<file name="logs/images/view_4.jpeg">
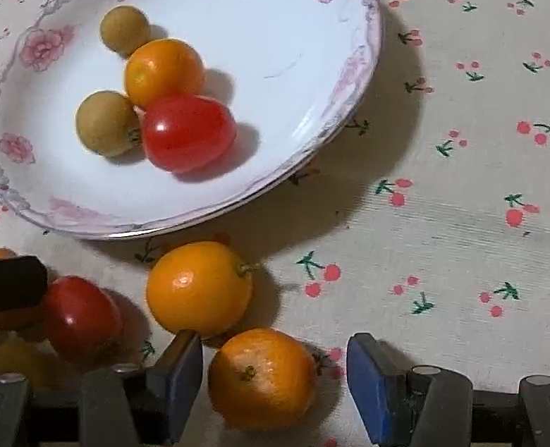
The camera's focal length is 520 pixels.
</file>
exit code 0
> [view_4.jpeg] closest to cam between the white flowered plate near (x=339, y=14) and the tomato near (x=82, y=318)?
The tomato
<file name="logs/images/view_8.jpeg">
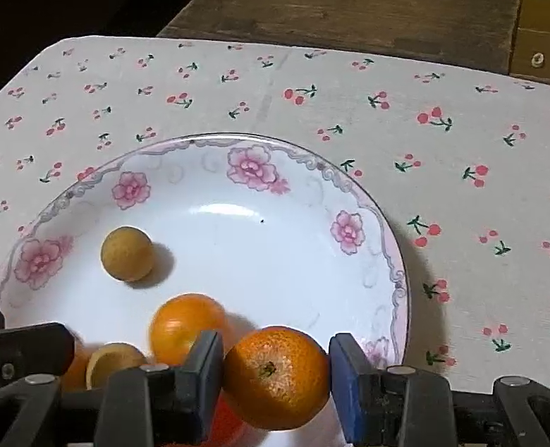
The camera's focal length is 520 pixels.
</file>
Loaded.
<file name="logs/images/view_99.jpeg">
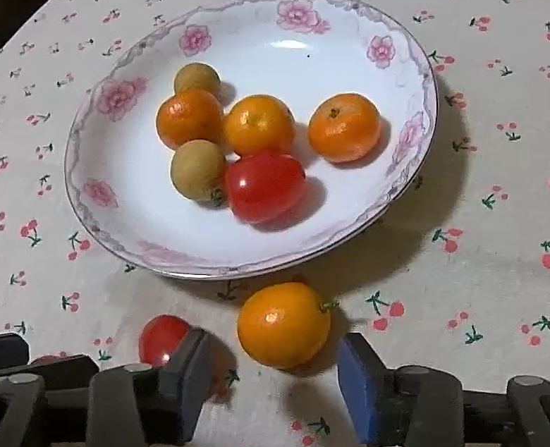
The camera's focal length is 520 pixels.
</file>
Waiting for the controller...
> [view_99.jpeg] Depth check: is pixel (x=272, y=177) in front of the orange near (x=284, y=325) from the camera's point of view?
No
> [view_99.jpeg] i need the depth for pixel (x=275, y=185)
Approximately 220 millimeters
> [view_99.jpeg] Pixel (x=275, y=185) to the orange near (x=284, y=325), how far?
Approximately 61 millimeters
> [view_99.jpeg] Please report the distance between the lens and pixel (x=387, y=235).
Approximately 227 millimeters
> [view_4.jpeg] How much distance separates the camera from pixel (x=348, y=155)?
Approximately 205 millimeters
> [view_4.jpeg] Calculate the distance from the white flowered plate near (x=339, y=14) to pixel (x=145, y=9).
Approximately 112 millimeters
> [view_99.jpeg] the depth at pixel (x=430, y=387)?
Approximately 90 millimeters
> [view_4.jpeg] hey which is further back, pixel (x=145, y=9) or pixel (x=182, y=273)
Pixel (x=145, y=9)
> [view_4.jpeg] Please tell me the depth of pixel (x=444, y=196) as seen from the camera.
Approximately 189 millimeters
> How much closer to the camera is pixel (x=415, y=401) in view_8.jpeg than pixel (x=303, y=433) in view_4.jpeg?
77 millimeters
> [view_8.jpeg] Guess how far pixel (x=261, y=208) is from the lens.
Approximately 249 millimeters
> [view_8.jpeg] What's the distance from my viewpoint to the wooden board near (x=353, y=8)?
Approximately 383 millimeters
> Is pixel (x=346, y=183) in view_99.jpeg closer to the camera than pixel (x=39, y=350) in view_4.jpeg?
No
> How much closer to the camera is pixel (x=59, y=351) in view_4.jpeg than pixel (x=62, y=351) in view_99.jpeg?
57 millimeters
